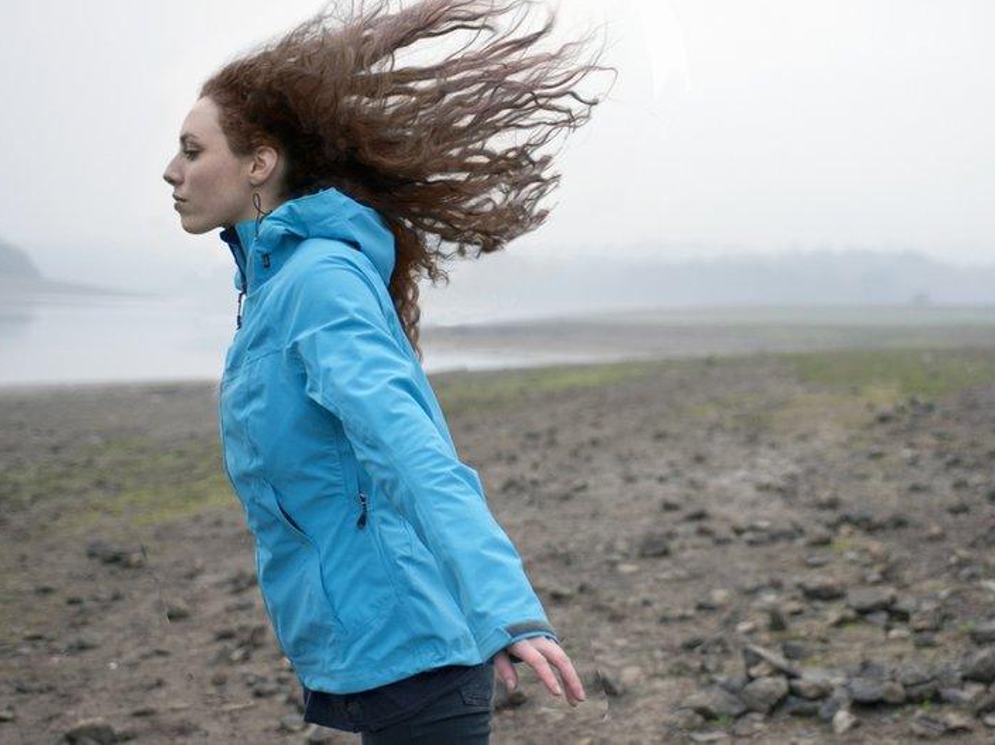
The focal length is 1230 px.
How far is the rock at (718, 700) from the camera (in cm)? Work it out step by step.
Endpoints: (682, 704), (747, 709)
Physical size ≈ 30.5 cm
Apparent size = sqrt((747 - 682)^2 + (709 - 704)^2) = 65 px
Distance = focal length * physical size / apparent size = 1230 * 30.5 / 65 = 577.2 cm
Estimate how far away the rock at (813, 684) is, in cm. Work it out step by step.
Endpoints: (790, 682), (841, 685)
Physical size ≈ 23.8 cm
Apparent size = sqrt((841 - 790)^2 + (685 - 682)^2) = 51 px
Distance = focal length * physical size / apparent size = 1230 * 23.8 / 51 = 574.0 cm
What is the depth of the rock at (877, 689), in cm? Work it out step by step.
Endpoints: (848, 691), (906, 691)
Physical size ≈ 26.0 cm
Apparent size = 906 - 848 = 58 px
Distance = focal length * physical size / apparent size = 1230 * 26.0 / 58 = 551.4 cm
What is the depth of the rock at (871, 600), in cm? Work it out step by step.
Endpoints: (846, 604), (897, 594)
Physical size ≈ 30.2 cm
Apparent size = sqrt((897 - 846)^2 + (604 - 594)^2) = 52 px
Distance = focal length * physical size / apparent size = 1230 * 30.2 / 52 = 714.3 cm
